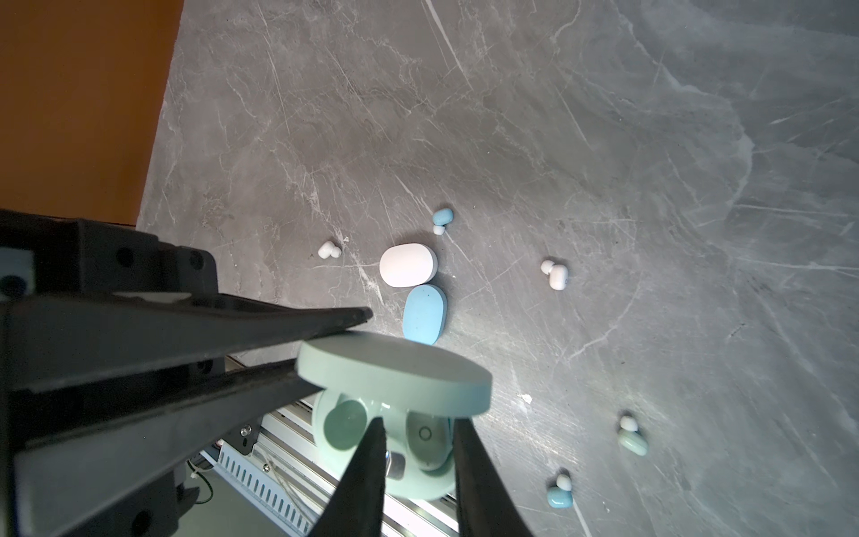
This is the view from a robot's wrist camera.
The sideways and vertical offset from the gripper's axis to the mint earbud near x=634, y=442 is 17 centimeters to the right and 15 centimeters down.
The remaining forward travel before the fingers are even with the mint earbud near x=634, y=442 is 10 centimeters.
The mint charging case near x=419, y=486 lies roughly 2 centimeters from the fingertips.
